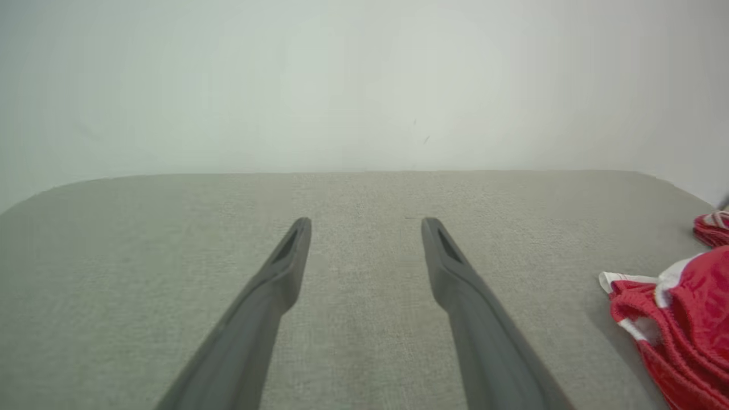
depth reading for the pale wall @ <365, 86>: 461 mm
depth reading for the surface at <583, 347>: 190 mm
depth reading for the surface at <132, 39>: 364 mm
